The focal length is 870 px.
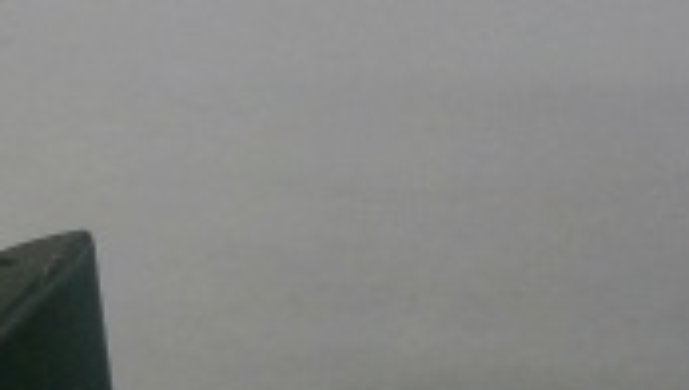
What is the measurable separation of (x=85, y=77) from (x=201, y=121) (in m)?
0.032

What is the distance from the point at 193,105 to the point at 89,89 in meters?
0.026

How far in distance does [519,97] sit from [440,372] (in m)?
0.058

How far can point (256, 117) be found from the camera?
17.7cm

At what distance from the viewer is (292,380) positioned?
143 millimetres

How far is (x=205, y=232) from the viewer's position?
6.44 inches

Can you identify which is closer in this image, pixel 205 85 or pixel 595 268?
pixel 595 268

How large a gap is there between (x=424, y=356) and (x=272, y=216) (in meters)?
0.041

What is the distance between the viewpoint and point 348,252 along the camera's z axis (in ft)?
0.507

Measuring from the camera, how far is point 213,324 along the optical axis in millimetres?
152

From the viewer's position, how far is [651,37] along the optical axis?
16.9cm

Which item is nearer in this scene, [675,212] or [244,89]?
[675,212]

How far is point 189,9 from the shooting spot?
20.0cm

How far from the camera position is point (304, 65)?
183mm

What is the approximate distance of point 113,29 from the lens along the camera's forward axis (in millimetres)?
201

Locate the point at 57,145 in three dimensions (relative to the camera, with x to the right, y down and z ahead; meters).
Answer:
(-0.059, -0.010, 0.184)

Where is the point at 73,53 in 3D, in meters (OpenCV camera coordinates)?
(-0.060, -0.031, 0.199)

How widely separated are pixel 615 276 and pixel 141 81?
0.107 m

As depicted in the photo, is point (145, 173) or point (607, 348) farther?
point (145, 173)

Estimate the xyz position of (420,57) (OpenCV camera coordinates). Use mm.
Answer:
(15, -27, 178)
